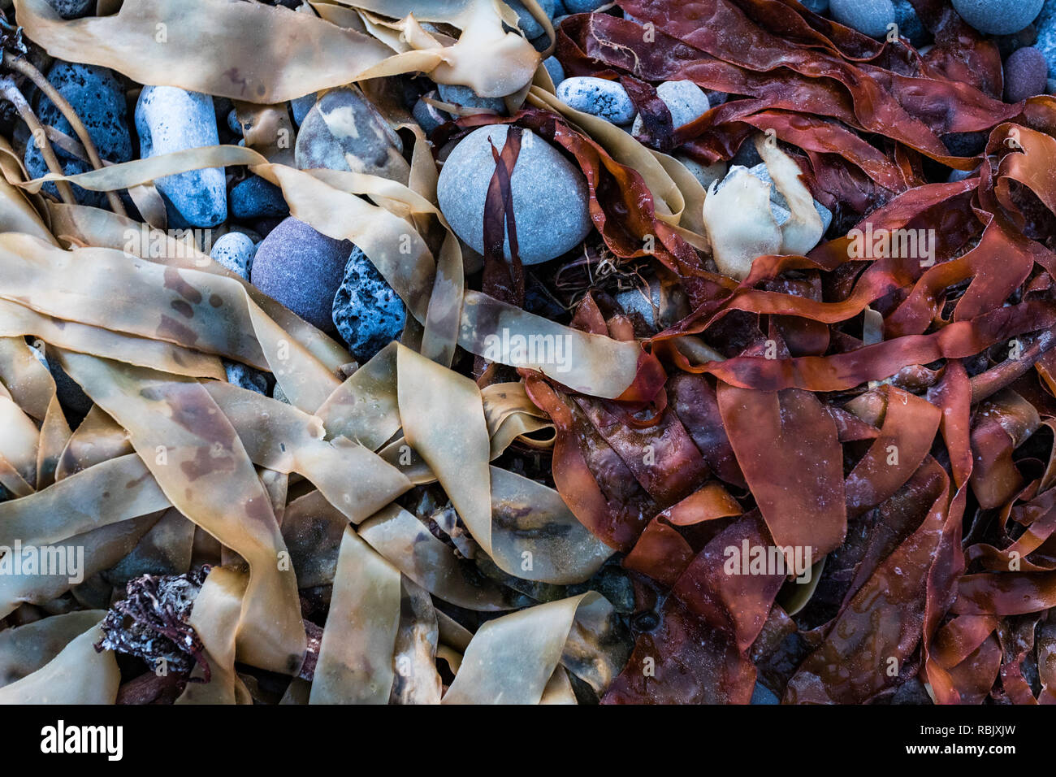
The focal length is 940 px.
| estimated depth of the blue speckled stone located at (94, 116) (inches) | 23.6 |
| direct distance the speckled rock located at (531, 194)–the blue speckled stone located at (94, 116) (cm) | 29.2 |
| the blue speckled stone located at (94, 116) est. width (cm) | 5.9 |
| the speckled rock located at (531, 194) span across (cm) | 9.2 |
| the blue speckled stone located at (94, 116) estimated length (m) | 0.087 |
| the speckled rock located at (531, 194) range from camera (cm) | 54.0 |
